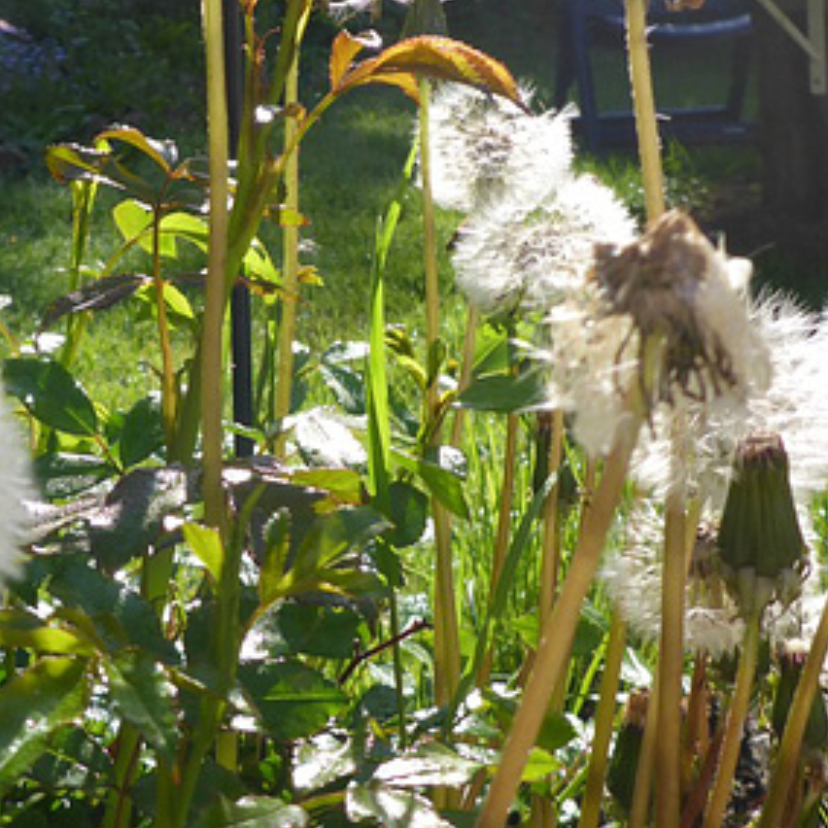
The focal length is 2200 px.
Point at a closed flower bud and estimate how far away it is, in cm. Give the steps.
Location: (762, 529)
Opposite edges: (759, 435), (759, 616)
Span in the image = 616 - 435 = 181 px
Real span ~ 2.6 cm
Depth = focal length * real span / span in the image = 2200 * 2.6 / 181 = 31.6 cm
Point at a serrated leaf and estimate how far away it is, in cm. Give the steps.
Location: (430, 68)
Opposite edges: (330, 68), (508, 71)
Span in the image = sqrt((508 - 330)**2 + (71 - 68)**2) = 178 px
Real span ~ 2.6 cm
Depth = focal length * real span / span in the image = 2200 * 2.6 / 178 = 32.1 cm
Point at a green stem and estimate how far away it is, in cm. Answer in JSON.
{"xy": [214, 208], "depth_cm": 31.6}
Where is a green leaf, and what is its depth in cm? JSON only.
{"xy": [21, 727], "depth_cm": 27.8}
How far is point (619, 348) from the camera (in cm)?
25.6
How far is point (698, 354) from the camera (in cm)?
24.7
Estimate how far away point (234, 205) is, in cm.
31.6
